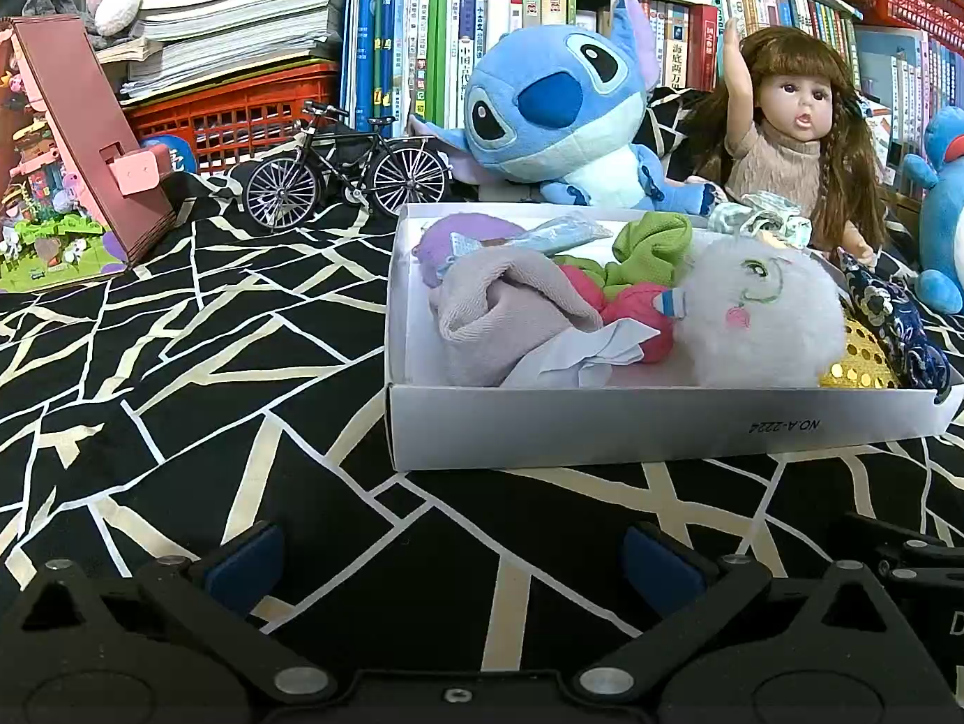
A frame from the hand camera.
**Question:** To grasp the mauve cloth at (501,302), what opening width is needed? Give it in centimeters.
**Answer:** 4.2

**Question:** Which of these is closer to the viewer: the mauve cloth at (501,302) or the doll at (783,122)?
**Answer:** mauve cloth

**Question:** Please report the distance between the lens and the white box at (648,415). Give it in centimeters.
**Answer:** 17.1

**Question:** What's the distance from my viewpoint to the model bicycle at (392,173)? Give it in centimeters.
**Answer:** 42.1

